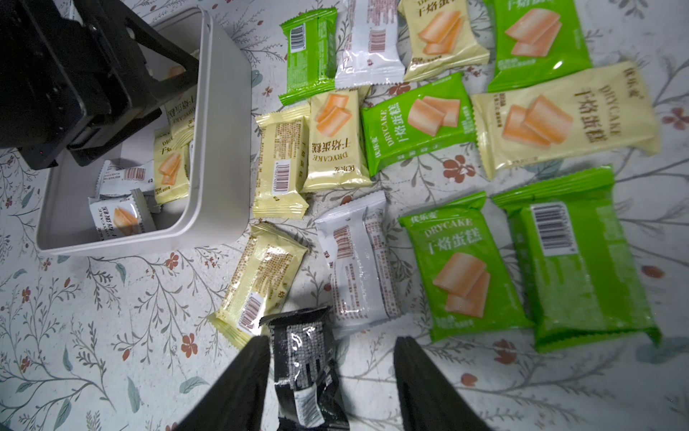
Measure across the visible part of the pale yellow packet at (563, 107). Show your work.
True size ≈ 4.4 cm
Edges: (559, 78), (572, 156)
Size in the image = √((572 - 559)² + (156 - 78)²) = 79 px
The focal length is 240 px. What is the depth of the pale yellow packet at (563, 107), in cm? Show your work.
Depth = focal length · true size / size in the image = 240 · 4.4 / 79 = 13.4 cm
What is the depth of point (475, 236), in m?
0.141
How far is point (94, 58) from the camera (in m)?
0.146
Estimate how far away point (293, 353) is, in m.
0.145
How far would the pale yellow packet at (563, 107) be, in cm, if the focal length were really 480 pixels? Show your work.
Depth = focal length · true size / size in the image = 480 · 4.4 / 79 = 26.7 cm
